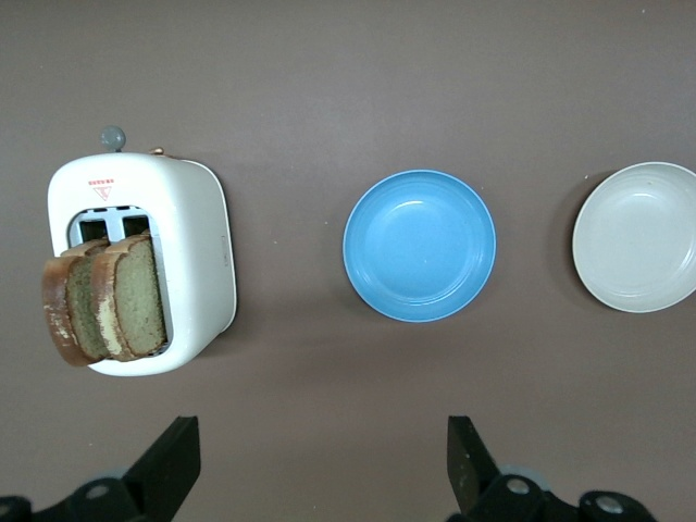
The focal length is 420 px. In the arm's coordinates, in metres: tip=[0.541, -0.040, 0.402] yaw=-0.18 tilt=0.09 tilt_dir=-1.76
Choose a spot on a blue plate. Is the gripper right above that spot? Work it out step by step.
Blue plate: at (419, 238)
Going straight down, the gripper lands at: (344, 259)
Gap right in the picture ≈ 0.100 m
Gap up in the picture ≈ 0.023 m
Picture right, in the arm's axes = (cos(yaw), sin(yaw)) = (cos(-0.18), sin(-0.18)) = (0.984, -0.179)
Picture up, in the arm's axes = (-sin(yaw), cos(yaw)) = (0.179, 0.984)
Move = gap right × picture right + gap up × picture up = 0.100 × (0.984, -0.179) + 0.023 × (0.179, 0.984) = (0.103, 0.005) m
Goal = tip + move = (0.541, -0.040) + (0.103, 0.005) = (0.644, -0.035) m
Distance to move = √(0.103² + 0.005²) = 0.103 m
Lined up (within 0.02 m)? 0.103 ≥ 0.02, so no
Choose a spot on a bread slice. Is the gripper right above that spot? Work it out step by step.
Bread slice: at (66, 287)
Going straight down, the gripper lands at: (344, 259)
Gap right in the picture ≈ -0.223 m
Gap up in the picture ≈ 0.015 m (measured parallel to the ground, though from here the point appears below the landing spot)
Picture right, in the arm's axes = (cos(yaw), sin(yaw)) = (cos(-0.18), sin(-0.18)) = (0.984, -0.179)
Picture up, in the arm's axes = (-sin(yaw), cos(yaw)) = (0.179, 0.984)
Move = gap right × picture right + gap up × picture up = -0.223 × (0.984, -0.179) + 0.015 × (0.179, 0.984) = (-0.217, 0.055) m
Goal = tip + move = (0.541, -0.040) + (-0.217, 0.055) = (0.324, 0.015) m
Distance to move = √((-0.217)² + 0.055²) = 0.224 m
Lined up (within 0.02 m)? 0.224 ≥ 0.02, so no
